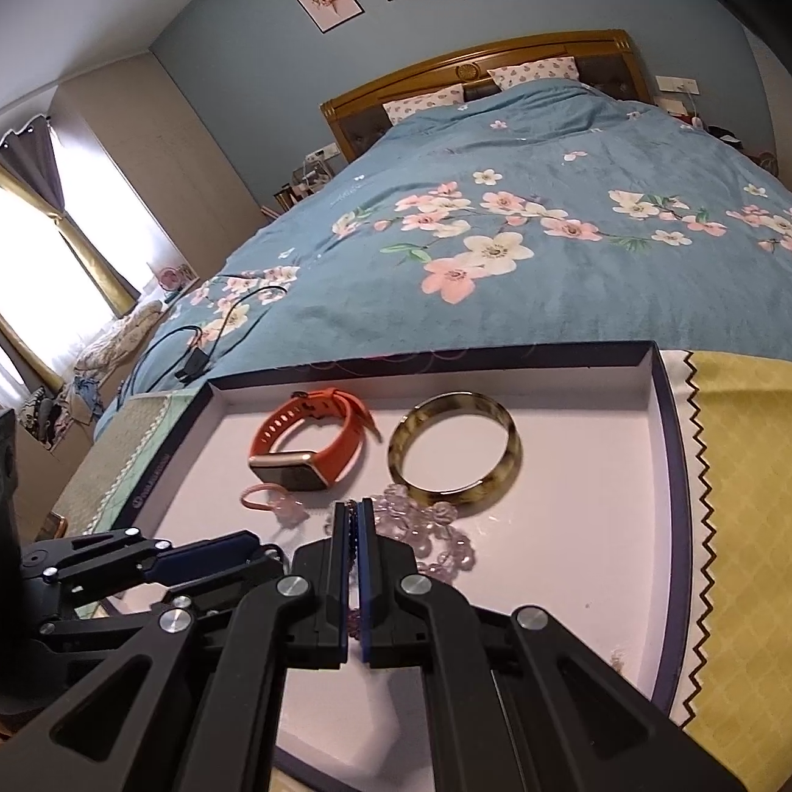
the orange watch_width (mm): 64
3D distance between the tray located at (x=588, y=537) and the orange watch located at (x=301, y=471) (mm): 132
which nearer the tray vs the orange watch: tray
